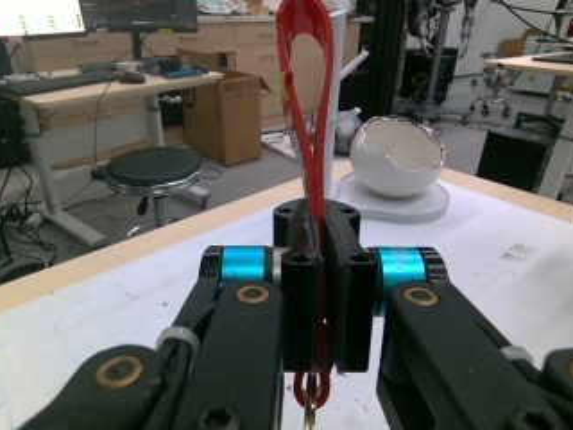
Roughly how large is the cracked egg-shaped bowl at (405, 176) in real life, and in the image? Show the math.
True span ≈ 12.4 cm
Opposite edges: (354, 142), (437, 175)
Apparent span = √((437 - 354)² + (175 - 142)²) = 89 px
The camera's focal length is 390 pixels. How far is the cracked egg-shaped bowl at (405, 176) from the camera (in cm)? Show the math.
Distance from the camera = focal length × true span / apparent span = 390 × 12.4 / 89 = 54.3 cm
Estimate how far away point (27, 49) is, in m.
2.092
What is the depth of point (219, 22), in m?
2.563
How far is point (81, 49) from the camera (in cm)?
224.8
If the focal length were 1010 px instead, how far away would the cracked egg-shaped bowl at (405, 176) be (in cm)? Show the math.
Distance from the camera = focal length × true span / apparent span = 1010 × 12.4 / 89 = 140.7 cm
